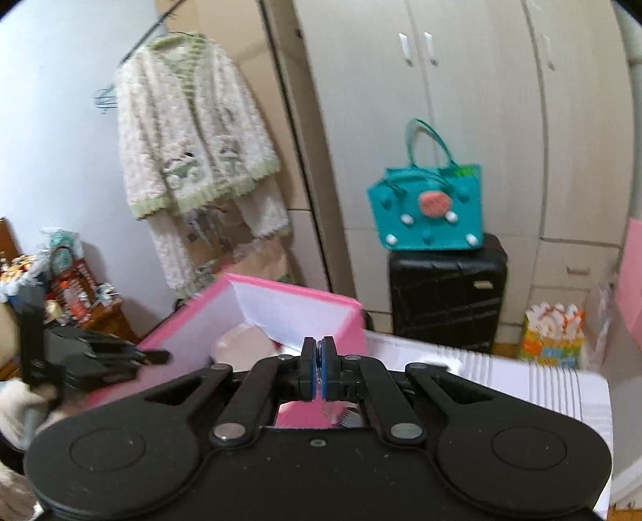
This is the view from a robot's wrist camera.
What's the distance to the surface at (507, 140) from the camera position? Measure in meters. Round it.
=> 0.69 m
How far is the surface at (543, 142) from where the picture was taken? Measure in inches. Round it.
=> 25 in
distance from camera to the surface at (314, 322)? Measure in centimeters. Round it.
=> 37 cm
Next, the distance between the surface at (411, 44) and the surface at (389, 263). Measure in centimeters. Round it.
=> 68 cm
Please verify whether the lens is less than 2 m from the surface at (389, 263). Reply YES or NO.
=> YES
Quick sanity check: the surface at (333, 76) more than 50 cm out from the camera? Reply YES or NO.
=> YES
